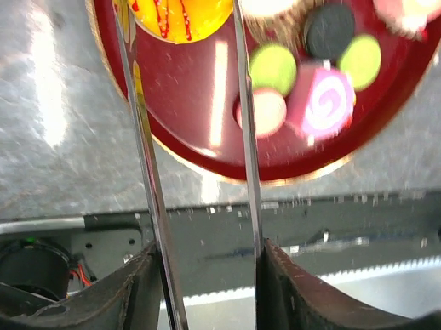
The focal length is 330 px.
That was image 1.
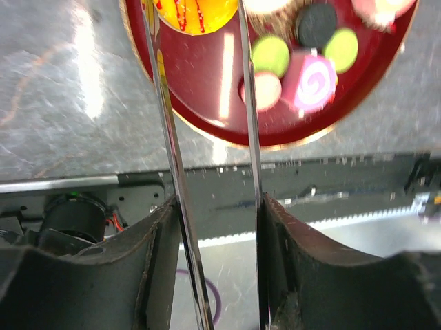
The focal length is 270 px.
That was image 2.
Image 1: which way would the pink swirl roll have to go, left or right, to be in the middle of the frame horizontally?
left
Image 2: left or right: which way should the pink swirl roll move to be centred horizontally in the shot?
left
